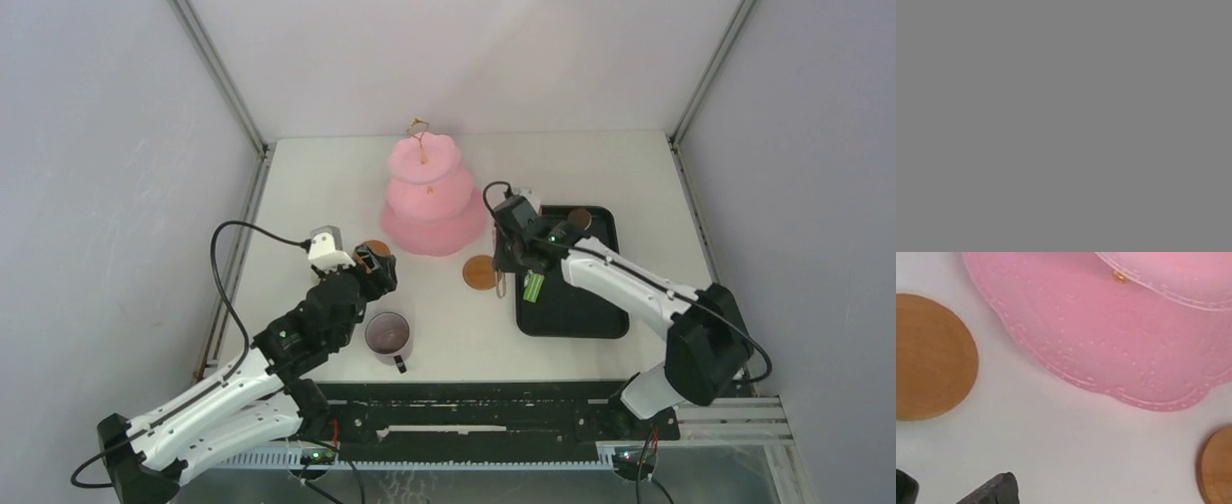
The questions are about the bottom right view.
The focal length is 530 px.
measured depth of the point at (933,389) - 35.6 cm
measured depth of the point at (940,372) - 36.3 cm
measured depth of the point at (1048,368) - 38.0 cm
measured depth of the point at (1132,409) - 40.4 cm
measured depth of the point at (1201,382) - 42.1 cm
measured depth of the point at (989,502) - 11.9 cm
